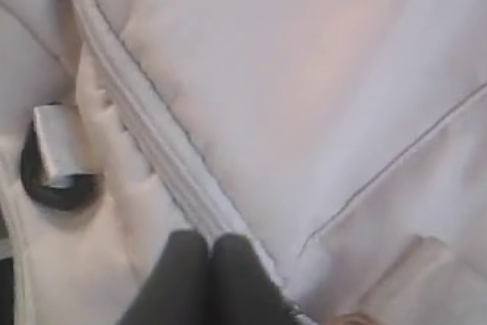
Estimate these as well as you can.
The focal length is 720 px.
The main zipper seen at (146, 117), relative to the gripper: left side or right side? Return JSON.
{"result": "left"}
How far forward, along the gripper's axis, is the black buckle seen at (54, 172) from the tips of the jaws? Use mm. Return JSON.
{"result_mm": 149}
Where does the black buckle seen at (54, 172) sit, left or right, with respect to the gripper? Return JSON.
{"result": "left"}
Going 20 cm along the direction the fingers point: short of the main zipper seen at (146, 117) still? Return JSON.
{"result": false}
